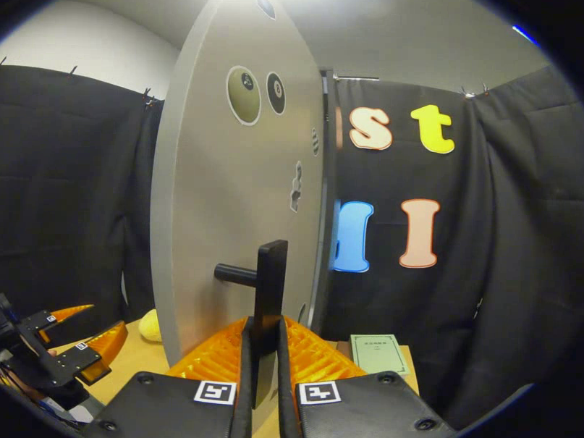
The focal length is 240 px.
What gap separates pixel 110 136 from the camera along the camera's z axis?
2.231 feet

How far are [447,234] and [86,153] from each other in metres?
1.512

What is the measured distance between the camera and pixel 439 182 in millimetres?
803

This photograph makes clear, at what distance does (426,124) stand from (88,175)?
1.410m

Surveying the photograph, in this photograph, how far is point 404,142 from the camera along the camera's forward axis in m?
0.811

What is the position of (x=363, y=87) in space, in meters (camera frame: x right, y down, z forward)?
(0.322, -0.626, 0.794)

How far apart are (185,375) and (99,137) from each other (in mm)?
1034

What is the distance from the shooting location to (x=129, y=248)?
0.814 m

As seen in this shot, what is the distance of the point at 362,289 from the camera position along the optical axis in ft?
2.799

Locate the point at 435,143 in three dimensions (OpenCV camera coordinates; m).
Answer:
(0.620, -0.358, 0.797)

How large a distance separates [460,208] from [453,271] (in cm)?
28.7

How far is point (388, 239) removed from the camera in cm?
83.8

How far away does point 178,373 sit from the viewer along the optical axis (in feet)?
0.219

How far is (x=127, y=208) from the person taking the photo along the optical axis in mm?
792

